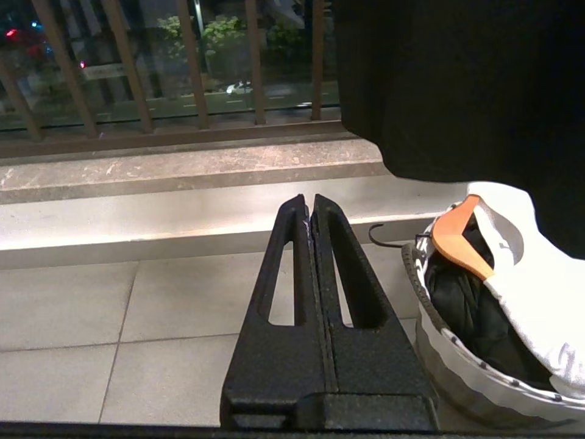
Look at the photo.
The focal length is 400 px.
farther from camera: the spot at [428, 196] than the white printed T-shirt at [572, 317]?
yes
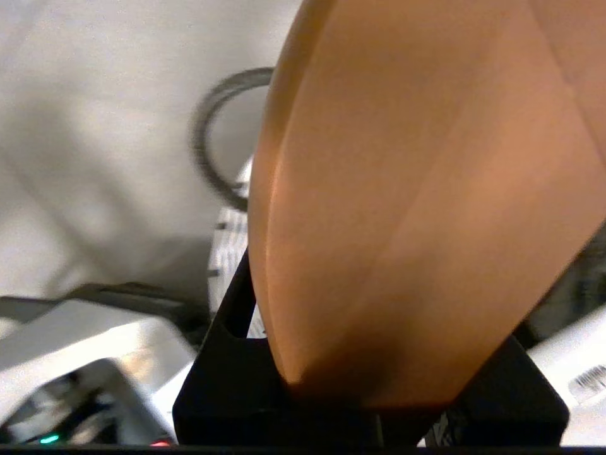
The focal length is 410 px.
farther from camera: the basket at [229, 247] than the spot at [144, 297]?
no
